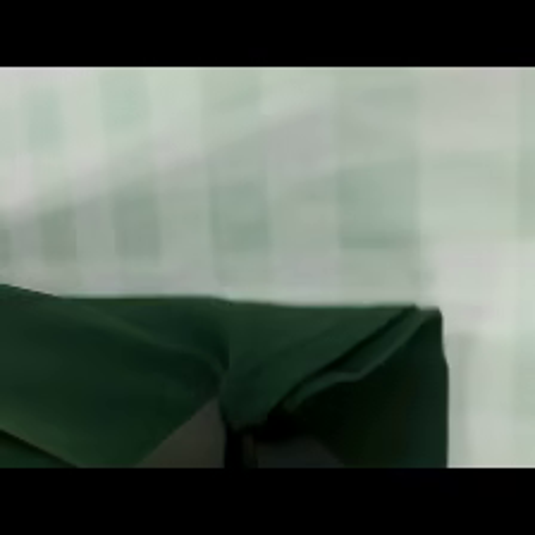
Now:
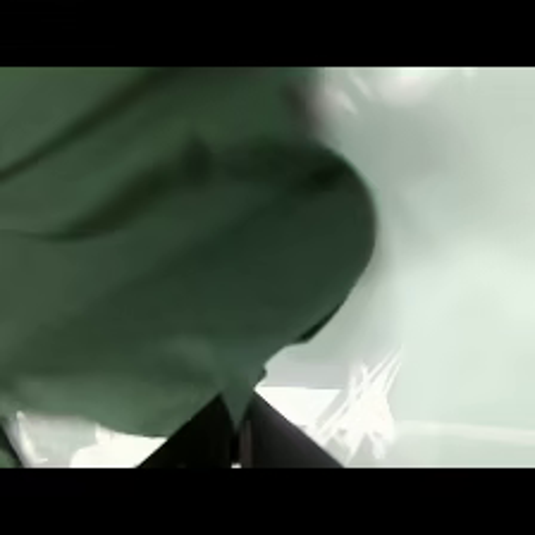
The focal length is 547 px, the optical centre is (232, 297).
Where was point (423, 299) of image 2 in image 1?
out of view
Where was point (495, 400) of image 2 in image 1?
out of view
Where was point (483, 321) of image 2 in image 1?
out of view
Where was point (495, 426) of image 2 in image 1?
out of view
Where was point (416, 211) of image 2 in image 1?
out of view
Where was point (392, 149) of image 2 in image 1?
out of view
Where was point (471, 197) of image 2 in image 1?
out of view
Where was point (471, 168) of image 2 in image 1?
out of view
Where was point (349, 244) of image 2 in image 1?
out of view
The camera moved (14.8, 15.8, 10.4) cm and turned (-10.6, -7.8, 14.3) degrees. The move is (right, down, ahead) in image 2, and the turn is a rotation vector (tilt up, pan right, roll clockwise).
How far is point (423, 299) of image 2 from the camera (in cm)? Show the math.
In image 1: out of view, so can't triangulate
Estimated depth ≈ 19.1 cm
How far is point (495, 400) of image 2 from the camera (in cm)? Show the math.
In image 1: out of view, so can't triangulate
Estimated depth ≈ 19.3 cm
